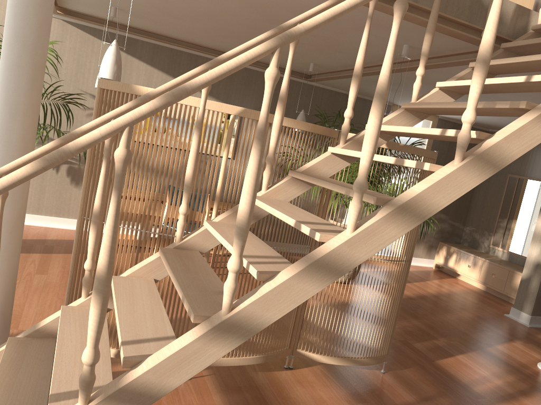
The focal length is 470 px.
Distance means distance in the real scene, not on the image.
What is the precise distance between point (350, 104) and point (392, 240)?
3.72 ft

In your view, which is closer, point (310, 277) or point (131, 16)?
point (310, 277)

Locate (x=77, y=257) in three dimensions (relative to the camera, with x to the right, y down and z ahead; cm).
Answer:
(-110, 31, 269)

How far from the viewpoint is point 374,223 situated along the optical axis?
1.74m

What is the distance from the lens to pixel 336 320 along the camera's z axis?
432 centimetres

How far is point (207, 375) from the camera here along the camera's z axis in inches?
114

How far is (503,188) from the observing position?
7.29m

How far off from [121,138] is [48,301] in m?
2.61

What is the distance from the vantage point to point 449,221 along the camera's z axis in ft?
25.4

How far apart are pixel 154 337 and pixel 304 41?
135 inches

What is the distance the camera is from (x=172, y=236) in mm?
2633

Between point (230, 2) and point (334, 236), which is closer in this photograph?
point (334, 236)

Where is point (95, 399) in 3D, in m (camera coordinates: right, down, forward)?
(-0.56, 0.64, 1.51)

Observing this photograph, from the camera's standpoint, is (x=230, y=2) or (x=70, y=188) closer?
(x=230, y=2)

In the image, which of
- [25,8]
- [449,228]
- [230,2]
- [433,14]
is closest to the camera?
[25,8]

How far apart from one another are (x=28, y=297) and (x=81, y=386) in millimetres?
2361

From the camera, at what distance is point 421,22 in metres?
2.93

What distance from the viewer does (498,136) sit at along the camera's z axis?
6.26 ft

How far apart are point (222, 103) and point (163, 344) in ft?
4.45

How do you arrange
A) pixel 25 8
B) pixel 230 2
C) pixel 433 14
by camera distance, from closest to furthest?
pixel 25 8, pixel 433 14, pixel 230 2

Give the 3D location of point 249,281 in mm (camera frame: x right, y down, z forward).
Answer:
(-129, 475, 2818)

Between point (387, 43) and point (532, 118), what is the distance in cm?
221

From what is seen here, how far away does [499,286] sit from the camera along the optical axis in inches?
254
